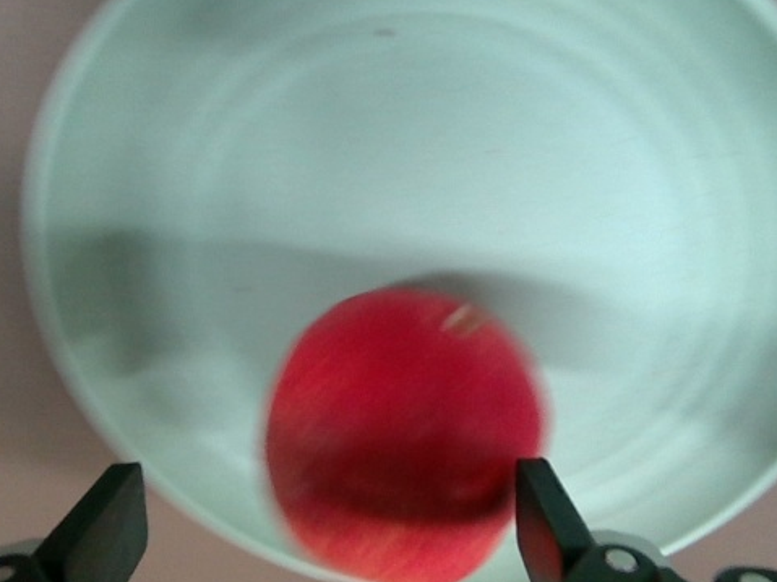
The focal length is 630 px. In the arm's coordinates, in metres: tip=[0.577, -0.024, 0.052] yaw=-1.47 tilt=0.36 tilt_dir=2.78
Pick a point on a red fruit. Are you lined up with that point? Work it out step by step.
Red fruit: at (406, 404)
Where the gripper would land: (330, 472)
Gap right in the image ≈ 0.019 m
Gap up in the image ≈ 0.024 m
Image right, in the arm's axes = (cos(yaw), sin(yaw)) = (cos(-1.47), sin(-1.47)) = (0.101, -0.995)
Image up, in the arm's axes = (-sin(yaw), cos(yaw)) = (0.995, 0.101)
Move = gap right × image right + gap up × image up = 0.019 × (0.101, -0.995) + 0.024 × (0.995, 0.101) = (0.026, -0.016) m
New position = tip + move = (0.577, -0.024) + (0.026, -0.016) = (0.603, -0.040) m
Length of the move = √(0.026² + (-0.016)²) = 0.031 m
Lined up (within 0.02 m)? 0.031 ≥ 0.02, so no
